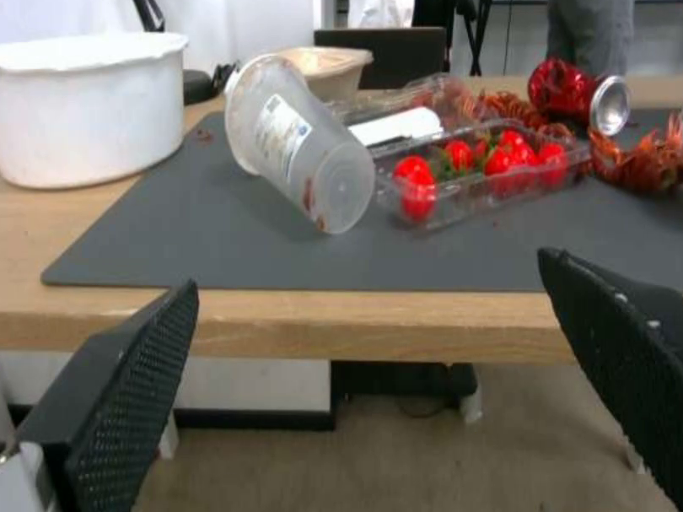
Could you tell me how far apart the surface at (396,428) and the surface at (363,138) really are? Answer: 88.4 cm
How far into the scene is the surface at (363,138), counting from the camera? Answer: 42.5 cm
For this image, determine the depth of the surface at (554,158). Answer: 35.2 cm
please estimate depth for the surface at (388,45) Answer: 70.1 cm
